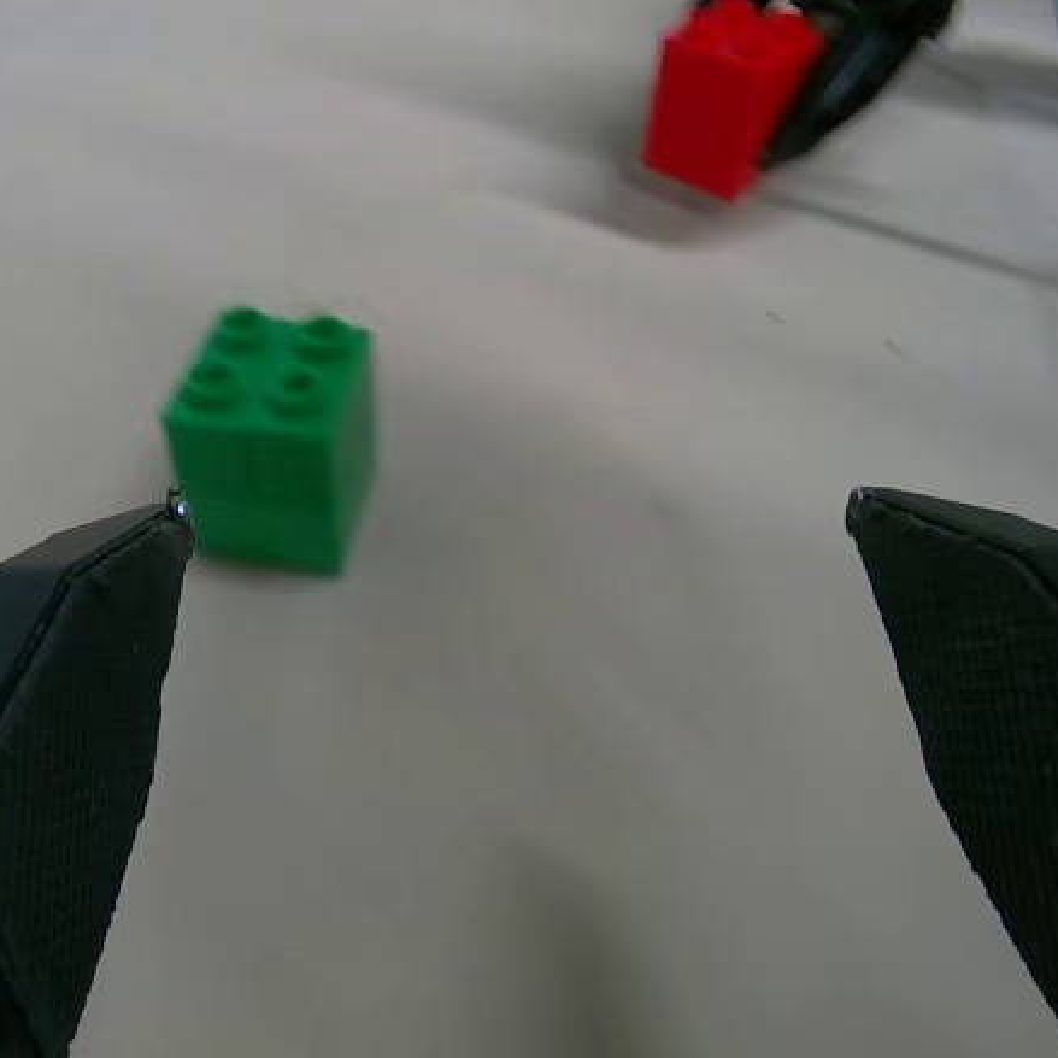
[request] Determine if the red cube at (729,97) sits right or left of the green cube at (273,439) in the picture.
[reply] right
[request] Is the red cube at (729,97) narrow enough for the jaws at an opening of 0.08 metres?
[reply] Yes.
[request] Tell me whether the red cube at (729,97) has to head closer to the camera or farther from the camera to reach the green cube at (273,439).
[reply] closer
